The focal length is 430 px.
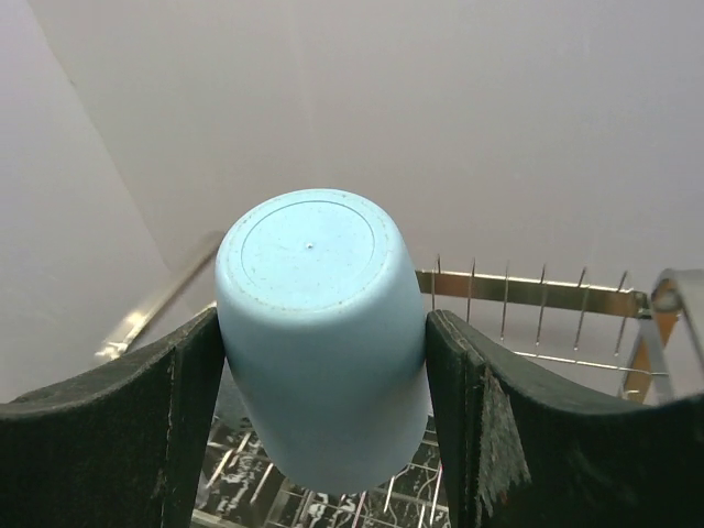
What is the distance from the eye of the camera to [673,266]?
1.369 ft

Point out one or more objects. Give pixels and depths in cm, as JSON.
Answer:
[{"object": "light-blue plastic tumbler", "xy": [319, 331], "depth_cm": 10.4}]

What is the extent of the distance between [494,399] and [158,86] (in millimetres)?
618

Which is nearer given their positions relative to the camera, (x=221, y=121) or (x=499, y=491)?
(x=499, y=491)

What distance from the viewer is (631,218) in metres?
0.41

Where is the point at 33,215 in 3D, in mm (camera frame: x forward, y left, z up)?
(604, 451, 75)

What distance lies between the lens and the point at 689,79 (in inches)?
13.16

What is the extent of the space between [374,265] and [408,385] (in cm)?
4.2

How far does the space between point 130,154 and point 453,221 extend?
513 millimetres

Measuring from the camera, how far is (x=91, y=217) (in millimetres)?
678

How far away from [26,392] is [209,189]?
0.41 m

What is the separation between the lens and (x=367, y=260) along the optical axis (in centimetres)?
11.4

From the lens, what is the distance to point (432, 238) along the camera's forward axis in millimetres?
523

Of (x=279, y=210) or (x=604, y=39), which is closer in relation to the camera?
(x=279, y=210)

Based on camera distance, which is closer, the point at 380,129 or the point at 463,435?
the point at 463,435

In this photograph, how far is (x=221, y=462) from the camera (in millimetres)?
673

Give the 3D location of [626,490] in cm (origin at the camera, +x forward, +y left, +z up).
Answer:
(4.9, -3.1, -2.5)

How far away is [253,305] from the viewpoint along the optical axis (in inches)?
4.17
